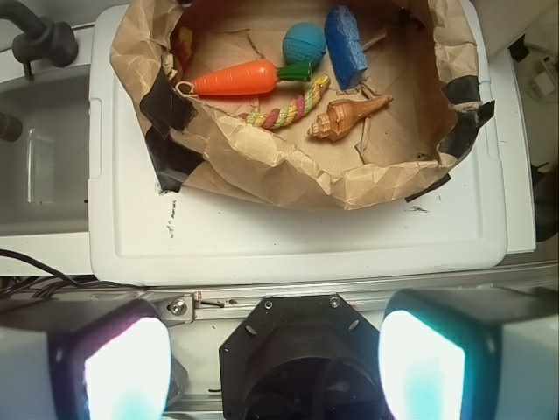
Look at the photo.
Input: Depth estimate for point (373, 219), please.
Output: 268 millimeters
Input: Estimate the camera's range to point (427, 262).
Output: 266 millimeters
Input: I need the actual distance from point (387, 269) to point (299, 139), not the on-screen one.
Output: 146 millimeters
